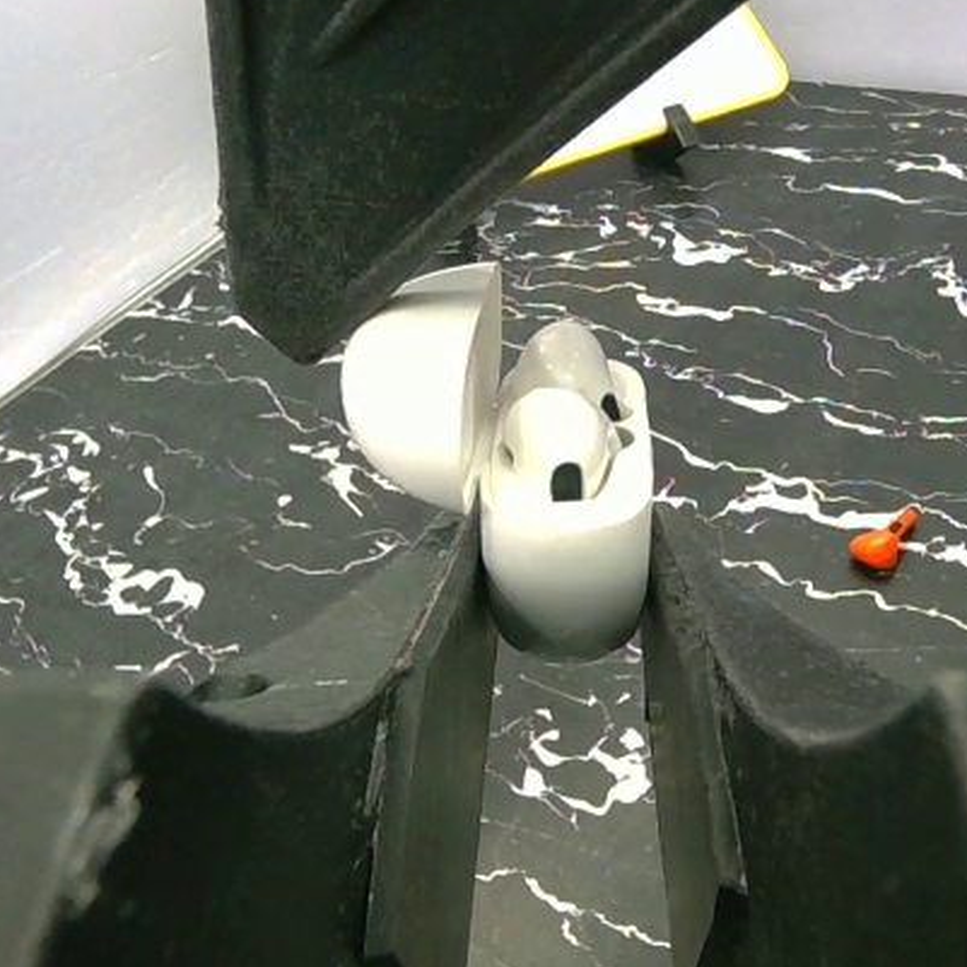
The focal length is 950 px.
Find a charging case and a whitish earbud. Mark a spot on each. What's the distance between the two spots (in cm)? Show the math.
Charging case: at (423, 384), depth ≈ 10.6 cm
Whitish earbud: at (558, 435), depth ≈ 10.9 cm
Difference across the image ≈ 1.6 cm
Depth difference = 10.9 - 10.6 = 0.3 cm
Distance = √(difference across the image² + depth difference²) = √(1.6² + 0.3²) = 1.6 cm
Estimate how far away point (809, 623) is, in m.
0.327
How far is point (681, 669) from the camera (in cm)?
8.2
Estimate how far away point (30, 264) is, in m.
0.523
